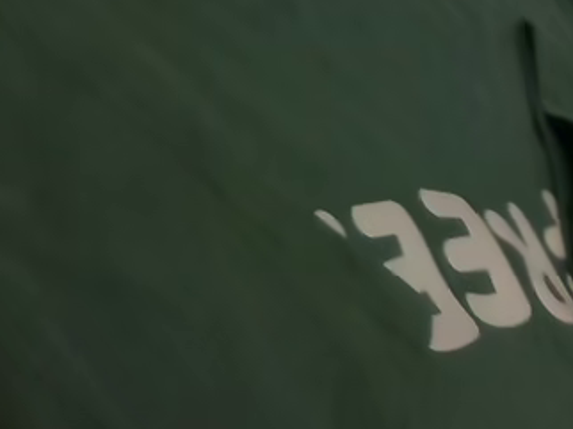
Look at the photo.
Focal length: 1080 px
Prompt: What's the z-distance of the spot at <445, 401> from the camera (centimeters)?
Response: About 30.9 cm.

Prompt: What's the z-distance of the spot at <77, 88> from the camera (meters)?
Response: About 0.265 m.

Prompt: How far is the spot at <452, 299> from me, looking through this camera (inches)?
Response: About 13.6 in.

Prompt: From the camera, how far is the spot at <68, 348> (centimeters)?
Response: About 21.3 cm.

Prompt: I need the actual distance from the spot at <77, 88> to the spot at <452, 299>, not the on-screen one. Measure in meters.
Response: About 0.143 m.

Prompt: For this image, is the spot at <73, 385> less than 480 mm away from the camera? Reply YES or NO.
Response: YES.

